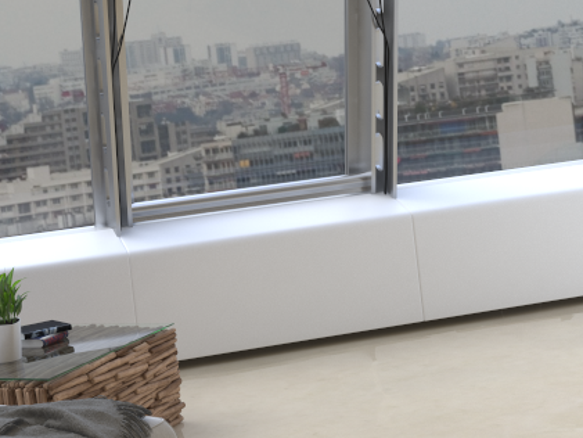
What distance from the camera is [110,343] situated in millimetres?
4968

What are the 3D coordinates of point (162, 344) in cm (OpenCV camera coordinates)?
(-54, 52, 516)

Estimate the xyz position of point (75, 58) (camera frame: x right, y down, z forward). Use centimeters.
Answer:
(-112, -83, 627)

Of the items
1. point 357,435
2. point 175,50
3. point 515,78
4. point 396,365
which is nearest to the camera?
point 357,435

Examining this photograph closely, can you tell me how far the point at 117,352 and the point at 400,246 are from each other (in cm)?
223

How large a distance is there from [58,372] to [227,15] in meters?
2.62

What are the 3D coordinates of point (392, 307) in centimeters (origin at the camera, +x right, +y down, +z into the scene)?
(52, 46, 665)

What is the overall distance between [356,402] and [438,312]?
1463 millimetres

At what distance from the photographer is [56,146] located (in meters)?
6.40

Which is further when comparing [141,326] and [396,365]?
[396,365]

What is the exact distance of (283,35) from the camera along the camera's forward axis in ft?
21.7

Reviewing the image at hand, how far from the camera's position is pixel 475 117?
23.7 feet

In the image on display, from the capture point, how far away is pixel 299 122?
684 centimetres

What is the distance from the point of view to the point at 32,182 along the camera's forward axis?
6419 millimetres

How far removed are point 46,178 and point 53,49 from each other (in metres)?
0.70

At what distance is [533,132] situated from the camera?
7.38 metres

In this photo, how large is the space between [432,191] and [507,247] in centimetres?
49

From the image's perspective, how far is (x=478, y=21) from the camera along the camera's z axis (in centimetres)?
700

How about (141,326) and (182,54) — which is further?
(182,54)

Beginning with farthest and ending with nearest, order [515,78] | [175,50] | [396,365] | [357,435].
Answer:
[515,78] > [175,50] > [396,365] > [357,435]

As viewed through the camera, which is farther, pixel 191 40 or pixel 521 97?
pixel 521 97

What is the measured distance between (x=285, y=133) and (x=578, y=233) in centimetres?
167

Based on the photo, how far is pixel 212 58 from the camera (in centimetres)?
653
